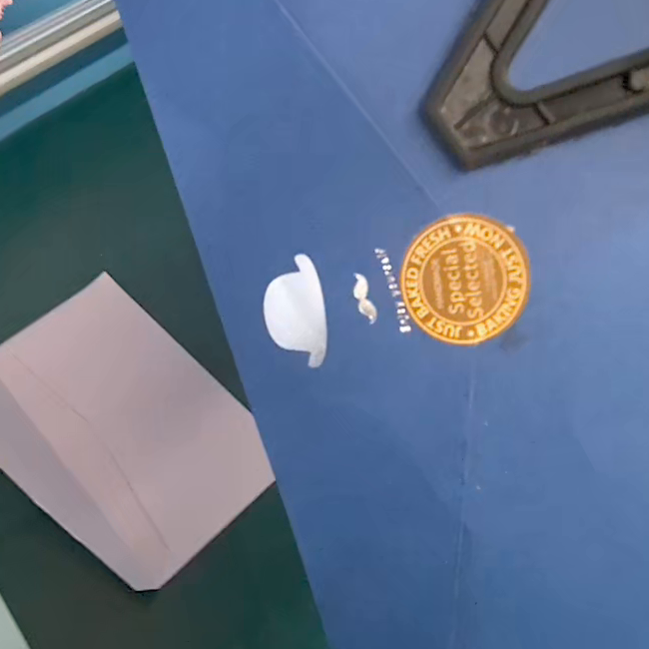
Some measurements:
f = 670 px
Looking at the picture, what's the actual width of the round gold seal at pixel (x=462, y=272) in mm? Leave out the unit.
24
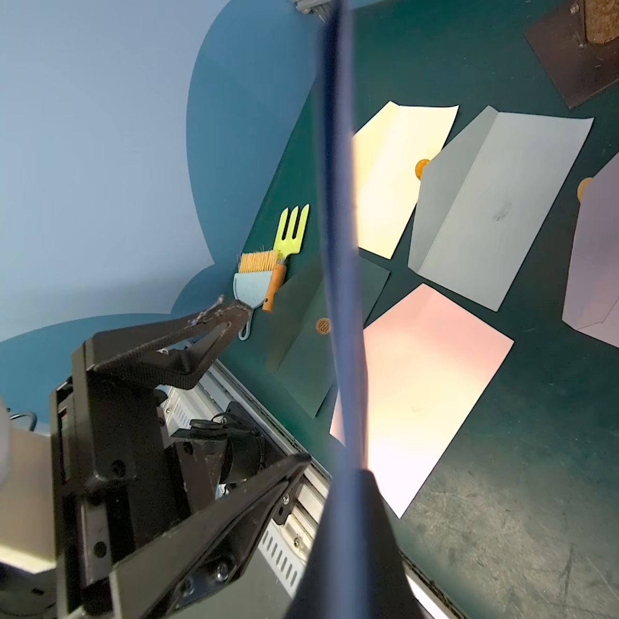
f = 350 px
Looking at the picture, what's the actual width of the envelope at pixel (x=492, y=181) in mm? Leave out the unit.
143
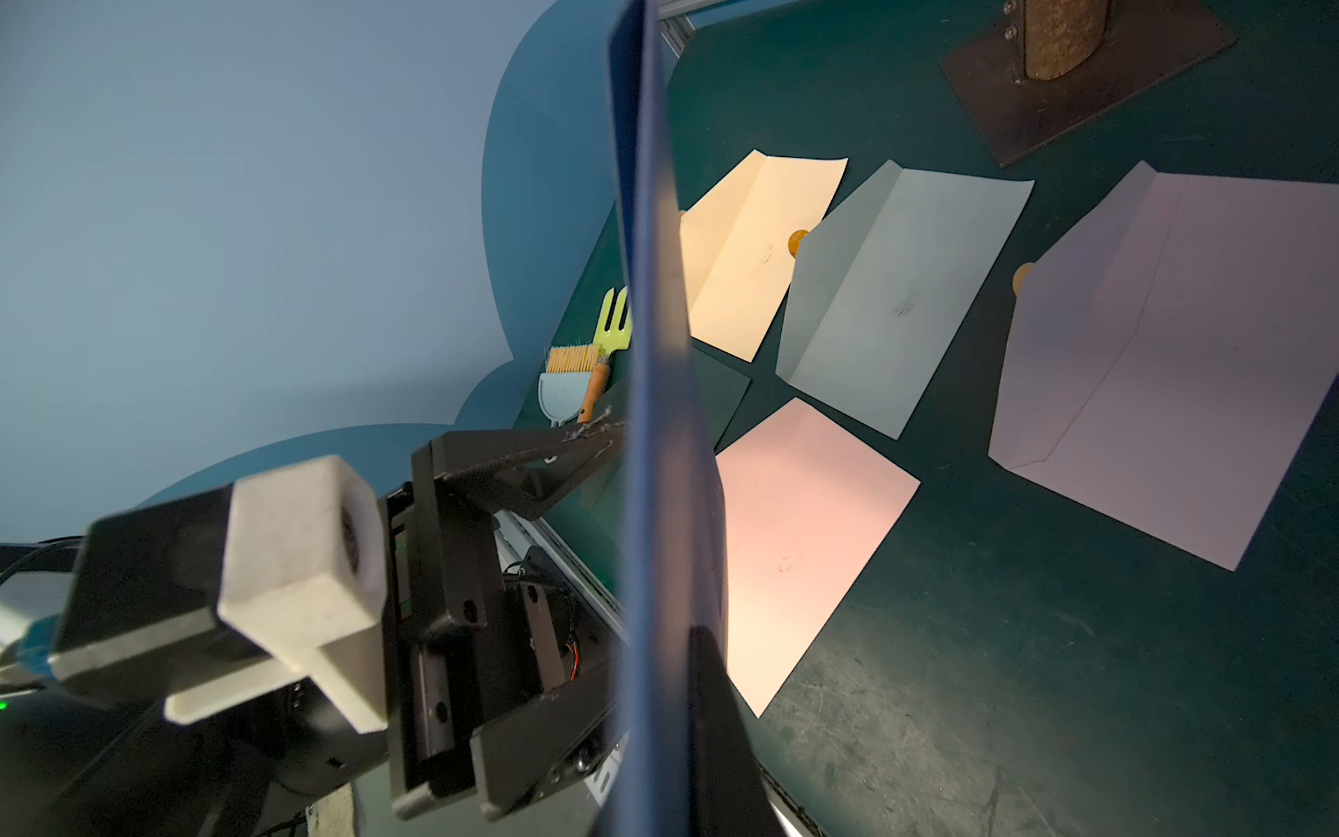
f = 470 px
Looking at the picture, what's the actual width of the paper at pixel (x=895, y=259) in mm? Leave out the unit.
143
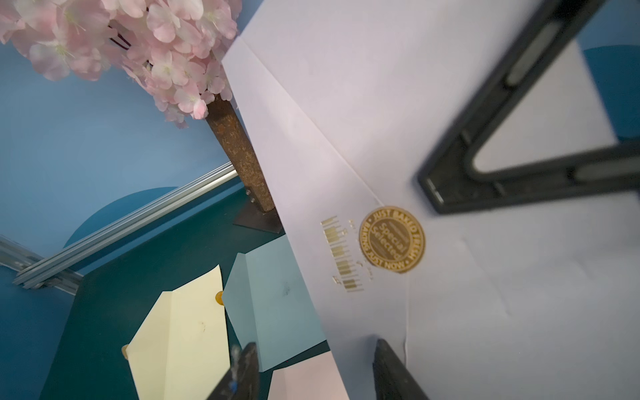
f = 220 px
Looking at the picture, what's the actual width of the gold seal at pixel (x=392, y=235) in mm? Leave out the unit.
24
